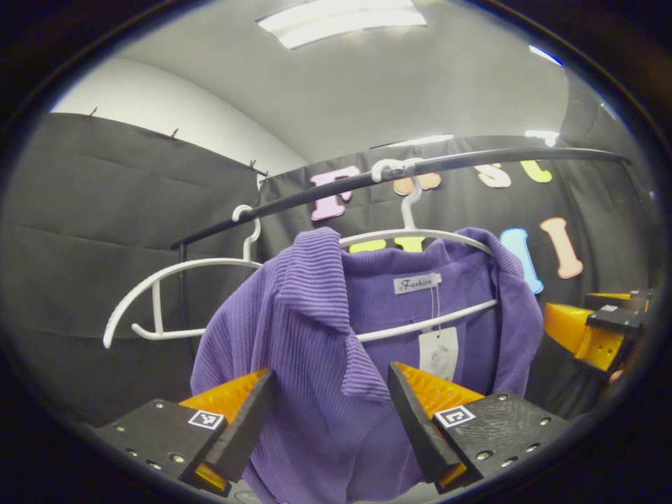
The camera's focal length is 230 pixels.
> Measure the purple shirt located at <311, 329> to the point at <173, 387>, straight line. Reply in plain English.
About 0.938 m apart.
> Which has more distance from the camera: the purple shirt located at <311, 329> or the point at <472, 265>? Reply in plain English.
That would be the point at <472, 265>.
> Distance between the point at <278, 99> and the black rail located at <297, 199> please
Reply in plain English.
Approximately 2.131 m.
> Is it the black rail located at <297, 199> or the point at <339, 160> that's closer to the camera? Reply in plain English.
The black rail located at <297, 199> is in front.
> From the camera, how far is the point at <278, 99>? Reply in plain English.
Roughly 1.619 m from the viewpoint.
> Compared with the point at <334, 206>, is the point at <173, 387> farther from the camera?
No.
> Report the point-to-point distance between the point at <146, 208> and the point at <472, 265>. Reply in plain English.
I get 1.049 m.
> Relative to the camera, is the point at <339, 143> farther off than the point at <146, 208>?
Yes.
